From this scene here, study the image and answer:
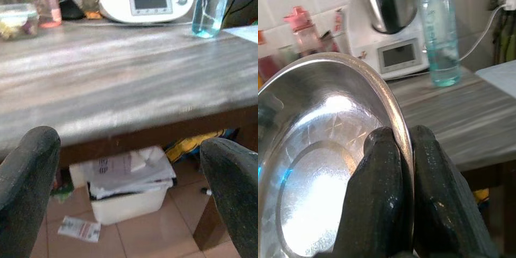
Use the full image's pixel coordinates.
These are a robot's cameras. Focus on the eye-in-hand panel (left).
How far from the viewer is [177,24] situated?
0.58 meters

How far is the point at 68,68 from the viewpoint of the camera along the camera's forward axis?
344mm

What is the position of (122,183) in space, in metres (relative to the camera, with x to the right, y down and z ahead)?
(-0.021, 0.179, 0.729)

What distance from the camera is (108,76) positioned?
1.062ft

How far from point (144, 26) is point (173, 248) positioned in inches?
29.89

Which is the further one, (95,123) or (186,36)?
(186,36)

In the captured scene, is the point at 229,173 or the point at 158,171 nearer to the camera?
the point at 229,173

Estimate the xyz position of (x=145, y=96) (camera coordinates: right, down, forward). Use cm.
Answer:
(2.1, -4.1, 28.1)

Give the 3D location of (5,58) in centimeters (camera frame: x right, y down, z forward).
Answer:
(-21.9, -12.4, 37.4)

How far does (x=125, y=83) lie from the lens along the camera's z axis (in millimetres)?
307

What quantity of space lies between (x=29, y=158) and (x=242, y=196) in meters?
0.07

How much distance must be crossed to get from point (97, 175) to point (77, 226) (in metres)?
0.27

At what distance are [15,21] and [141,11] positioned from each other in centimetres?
30.7

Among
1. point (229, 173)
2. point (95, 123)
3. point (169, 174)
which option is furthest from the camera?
point (169, 174)

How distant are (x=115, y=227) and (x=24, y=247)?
0.86m

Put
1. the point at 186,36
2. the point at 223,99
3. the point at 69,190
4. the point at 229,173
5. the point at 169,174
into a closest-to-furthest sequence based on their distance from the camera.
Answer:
the point at 229,173 → the point at 223,99 → the point at 186,36 → the point at 169,174 → the point at 69,190

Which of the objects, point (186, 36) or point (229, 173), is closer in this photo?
point (229, 173)

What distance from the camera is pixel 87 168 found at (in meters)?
0.75

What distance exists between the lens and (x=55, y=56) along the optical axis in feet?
1.26

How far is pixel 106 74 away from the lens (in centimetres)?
32.7

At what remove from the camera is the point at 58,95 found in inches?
10.90

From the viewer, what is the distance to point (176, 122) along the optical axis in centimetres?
27.9

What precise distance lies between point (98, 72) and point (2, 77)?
0.466 ft
